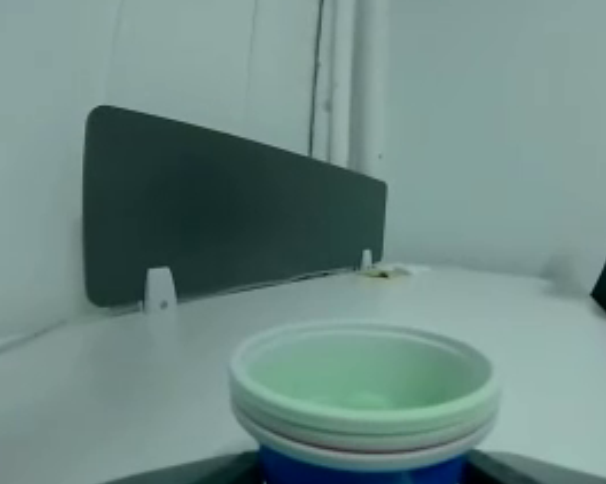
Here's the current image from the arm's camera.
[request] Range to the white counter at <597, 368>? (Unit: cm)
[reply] 25.4 centimeters
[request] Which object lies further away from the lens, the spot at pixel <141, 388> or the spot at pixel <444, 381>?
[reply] The spot at pixel <141, 388>
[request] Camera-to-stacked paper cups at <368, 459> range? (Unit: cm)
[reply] 5.5 centimeters
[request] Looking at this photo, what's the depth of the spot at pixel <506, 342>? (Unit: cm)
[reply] 33.9 centimeters
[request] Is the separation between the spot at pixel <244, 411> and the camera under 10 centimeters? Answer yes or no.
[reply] Yes
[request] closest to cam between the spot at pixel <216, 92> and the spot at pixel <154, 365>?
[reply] The spot at pixel <154, 365>
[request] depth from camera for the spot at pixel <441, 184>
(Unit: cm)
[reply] 107.3 centimeters
